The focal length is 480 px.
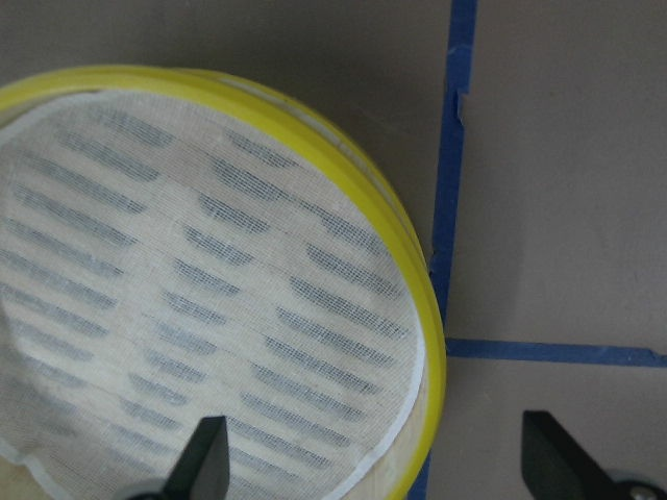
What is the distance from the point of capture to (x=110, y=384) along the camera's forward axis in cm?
22.7

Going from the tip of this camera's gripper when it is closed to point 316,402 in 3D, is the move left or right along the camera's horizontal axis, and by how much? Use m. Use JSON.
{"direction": "left", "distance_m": 0.021}

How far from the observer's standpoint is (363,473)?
0.22 metres

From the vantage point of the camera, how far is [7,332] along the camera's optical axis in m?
0.22

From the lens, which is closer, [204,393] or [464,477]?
[204,393]

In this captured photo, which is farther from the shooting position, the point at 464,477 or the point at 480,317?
the point at 464,477

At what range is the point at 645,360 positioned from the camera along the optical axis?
0.762 feet

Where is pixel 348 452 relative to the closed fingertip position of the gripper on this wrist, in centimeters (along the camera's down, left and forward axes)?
(3.8, 0.6, 6.8)

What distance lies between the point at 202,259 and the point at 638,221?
0.19 meters

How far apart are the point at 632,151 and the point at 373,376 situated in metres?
0.15

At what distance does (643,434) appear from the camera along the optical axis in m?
0.24

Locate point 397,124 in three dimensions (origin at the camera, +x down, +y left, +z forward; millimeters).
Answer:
(-53, -26, 205)

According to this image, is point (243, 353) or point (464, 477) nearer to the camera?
point (243, 353)

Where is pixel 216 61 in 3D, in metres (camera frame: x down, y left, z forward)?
(-0.078, 0.050, 0.202)

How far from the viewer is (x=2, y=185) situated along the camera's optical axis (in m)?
0.20

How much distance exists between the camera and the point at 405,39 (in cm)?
19.5

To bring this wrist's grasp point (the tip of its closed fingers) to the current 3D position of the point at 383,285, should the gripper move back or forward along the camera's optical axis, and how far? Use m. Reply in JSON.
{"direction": "forward", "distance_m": 0.038}

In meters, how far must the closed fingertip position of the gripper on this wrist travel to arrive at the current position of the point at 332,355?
0.06

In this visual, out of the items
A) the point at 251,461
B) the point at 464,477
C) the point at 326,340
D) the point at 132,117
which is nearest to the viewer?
the point at 132,117

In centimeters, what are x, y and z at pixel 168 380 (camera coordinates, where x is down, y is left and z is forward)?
(6.0, 7.7, 22.4)

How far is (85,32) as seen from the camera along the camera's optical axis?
7.98 inches

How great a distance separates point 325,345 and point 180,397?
2.93 inches

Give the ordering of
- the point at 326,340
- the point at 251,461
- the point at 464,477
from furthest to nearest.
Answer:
the point at 464,477 > the point at 251,461 > the point at 326,340

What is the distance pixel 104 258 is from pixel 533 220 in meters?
0.19

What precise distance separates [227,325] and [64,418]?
0.330 ft

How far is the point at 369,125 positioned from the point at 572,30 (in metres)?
0.09

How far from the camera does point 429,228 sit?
219mm
